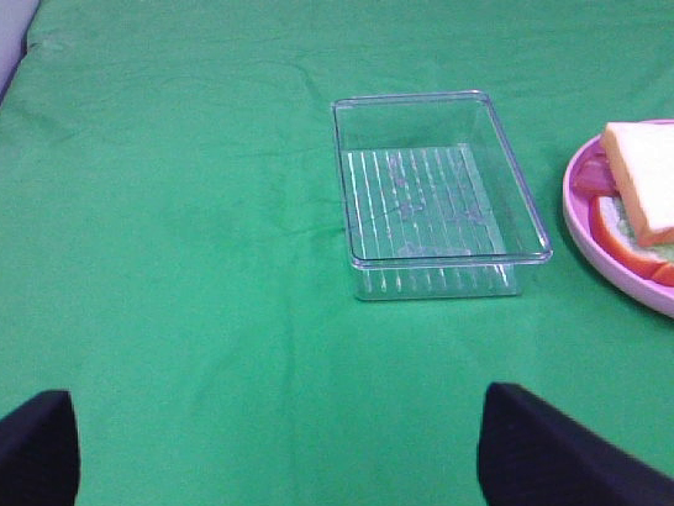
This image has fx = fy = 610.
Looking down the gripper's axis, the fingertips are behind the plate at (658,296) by 10.5 in.
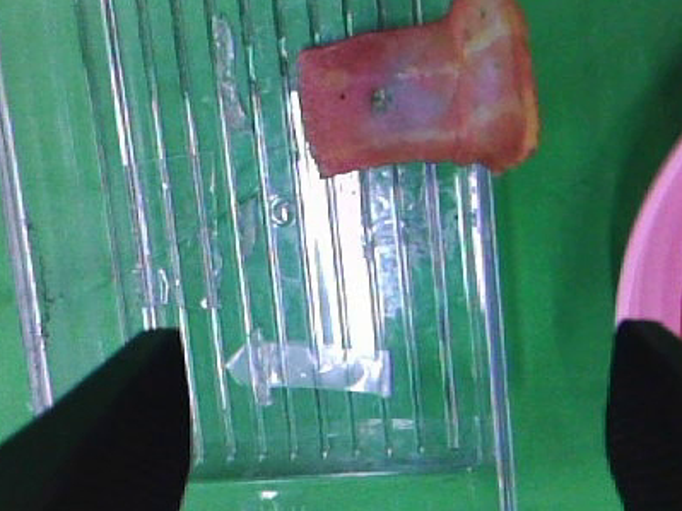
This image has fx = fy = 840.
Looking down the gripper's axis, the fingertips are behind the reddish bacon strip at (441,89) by 5.8 in.
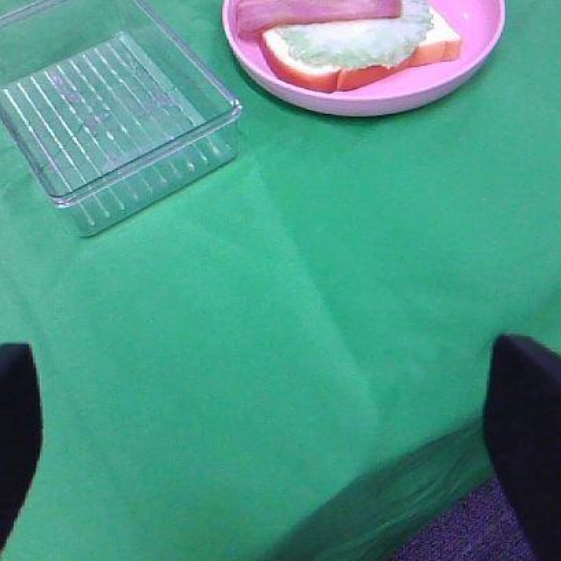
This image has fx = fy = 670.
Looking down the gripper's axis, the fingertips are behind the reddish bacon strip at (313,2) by 17.2 in.
